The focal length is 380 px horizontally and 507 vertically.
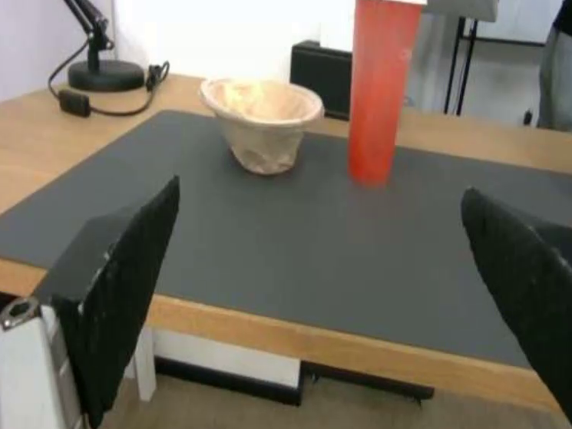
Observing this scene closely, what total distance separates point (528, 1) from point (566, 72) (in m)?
2.06

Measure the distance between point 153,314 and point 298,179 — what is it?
9.18 inches

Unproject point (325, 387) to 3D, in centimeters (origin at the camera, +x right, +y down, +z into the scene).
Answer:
(14.0, 46.0, 133.2)

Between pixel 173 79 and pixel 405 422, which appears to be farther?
pixel 405 422

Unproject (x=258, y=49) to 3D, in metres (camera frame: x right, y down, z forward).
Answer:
(-0.065, -0.298, 0.887)

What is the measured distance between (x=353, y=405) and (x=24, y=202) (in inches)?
45.55

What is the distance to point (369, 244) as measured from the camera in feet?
1.19

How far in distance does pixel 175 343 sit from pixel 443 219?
1072 millimetres

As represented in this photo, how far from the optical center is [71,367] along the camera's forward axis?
3.08 inches

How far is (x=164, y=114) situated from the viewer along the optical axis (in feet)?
2.08

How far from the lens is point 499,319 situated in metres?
0.29

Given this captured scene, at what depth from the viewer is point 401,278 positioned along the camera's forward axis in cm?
32.2

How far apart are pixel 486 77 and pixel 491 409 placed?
2.40 meters

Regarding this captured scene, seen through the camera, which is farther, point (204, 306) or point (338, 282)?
point (338, 282)

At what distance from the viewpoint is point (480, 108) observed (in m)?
3.10

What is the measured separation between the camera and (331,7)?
741 millimetres

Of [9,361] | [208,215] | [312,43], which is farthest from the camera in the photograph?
[312,43]

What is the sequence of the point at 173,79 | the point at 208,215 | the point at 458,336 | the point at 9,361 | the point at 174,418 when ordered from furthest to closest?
the point at 174,418 > the point at 173,79 > the point at 208,215 > the point at 458,336 > the point at 9,361

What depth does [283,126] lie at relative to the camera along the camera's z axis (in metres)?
0.41

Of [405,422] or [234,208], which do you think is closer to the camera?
[234,208]

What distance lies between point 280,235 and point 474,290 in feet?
0.57

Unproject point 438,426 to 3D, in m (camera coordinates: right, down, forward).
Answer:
(0.513, 0.532, 1.249)

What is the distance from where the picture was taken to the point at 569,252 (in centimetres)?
8.6
